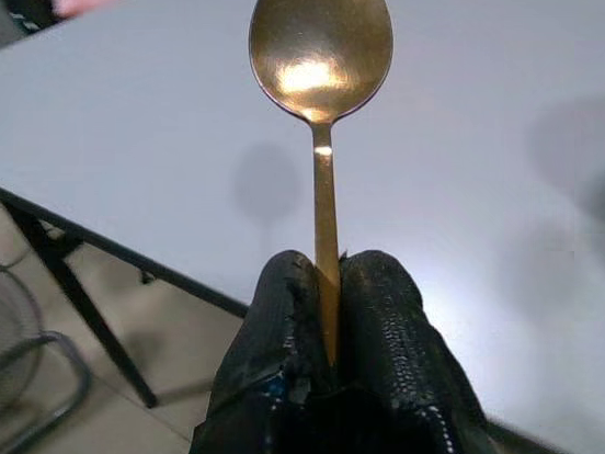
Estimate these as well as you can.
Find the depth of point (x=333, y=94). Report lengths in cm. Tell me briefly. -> Point (x=333, y=94) lies at roughly 12.4cm from the camera.
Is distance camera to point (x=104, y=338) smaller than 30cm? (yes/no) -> No.
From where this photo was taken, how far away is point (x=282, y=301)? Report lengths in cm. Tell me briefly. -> The z-distance from the camera to point (x=282, y=301) is 7.2cm.
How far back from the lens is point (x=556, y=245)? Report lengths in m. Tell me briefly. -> The depth of point (x=556, y=245) is 0.228m.
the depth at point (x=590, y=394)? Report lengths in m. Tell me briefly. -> Point (x=590, y=394) lies at roughly 0.174m from the camera.
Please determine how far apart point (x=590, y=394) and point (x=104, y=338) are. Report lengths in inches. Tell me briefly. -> The distance from point (x=590, y=394) to point (x=104, y=338) is 26.9in.
